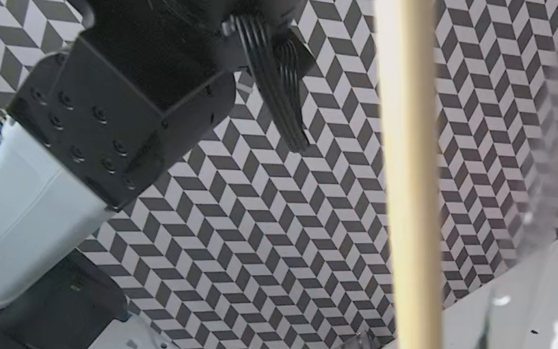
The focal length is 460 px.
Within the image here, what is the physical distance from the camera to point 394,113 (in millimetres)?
55

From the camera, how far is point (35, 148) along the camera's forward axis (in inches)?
10.39

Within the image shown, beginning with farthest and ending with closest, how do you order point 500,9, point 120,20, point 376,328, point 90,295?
point 376,328
point 500,9
point 90,295
point 120,20

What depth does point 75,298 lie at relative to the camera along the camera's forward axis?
1.230ft

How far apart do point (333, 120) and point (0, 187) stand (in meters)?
0.386

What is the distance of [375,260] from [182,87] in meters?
0.489

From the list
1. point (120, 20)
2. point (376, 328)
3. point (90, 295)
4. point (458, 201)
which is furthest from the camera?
point (376, 328)

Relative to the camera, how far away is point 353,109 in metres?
0.598

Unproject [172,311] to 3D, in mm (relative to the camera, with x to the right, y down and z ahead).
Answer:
(-143, 182, 684)

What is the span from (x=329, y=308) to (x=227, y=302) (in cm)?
14.8

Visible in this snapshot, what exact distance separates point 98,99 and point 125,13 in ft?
0.114

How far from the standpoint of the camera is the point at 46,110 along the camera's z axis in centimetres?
24.9

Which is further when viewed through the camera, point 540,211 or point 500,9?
point 540,211

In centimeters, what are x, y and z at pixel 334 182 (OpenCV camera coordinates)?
(7.7, 1.0, 62.4)

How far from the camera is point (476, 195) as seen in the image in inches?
24.70

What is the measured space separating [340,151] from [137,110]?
41.3cm

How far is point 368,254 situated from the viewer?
0.655 m

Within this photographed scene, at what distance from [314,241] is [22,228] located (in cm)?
40.5

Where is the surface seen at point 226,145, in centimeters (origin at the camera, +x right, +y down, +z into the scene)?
(-5.6, -2.8, 61.5)

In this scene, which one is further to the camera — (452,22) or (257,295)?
(257,295)

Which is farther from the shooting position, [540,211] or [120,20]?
[540,211]

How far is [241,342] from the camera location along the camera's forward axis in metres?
0.703

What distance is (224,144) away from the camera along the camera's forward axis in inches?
24.15
